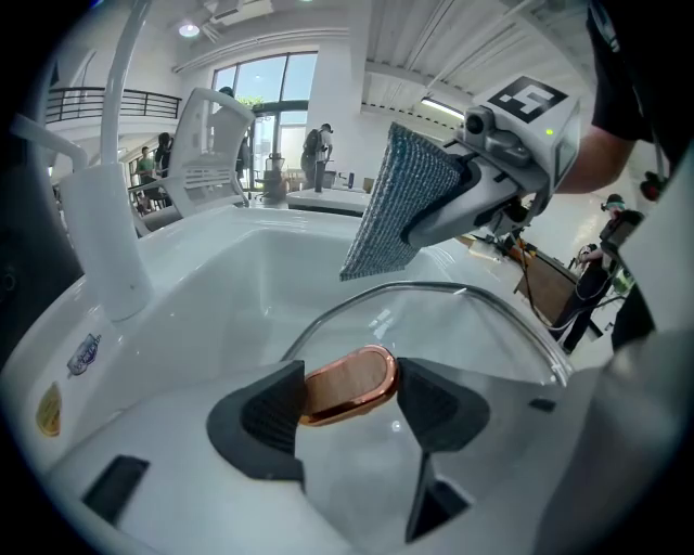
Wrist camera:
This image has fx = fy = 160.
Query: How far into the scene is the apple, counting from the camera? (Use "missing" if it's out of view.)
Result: missing
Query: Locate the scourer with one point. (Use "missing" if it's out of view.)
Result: (396,207)
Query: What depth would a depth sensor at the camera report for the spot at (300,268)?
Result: The spot at (300,268) sits about 10.8 inches away.
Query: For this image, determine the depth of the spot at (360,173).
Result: Approximately 159.0 inches.
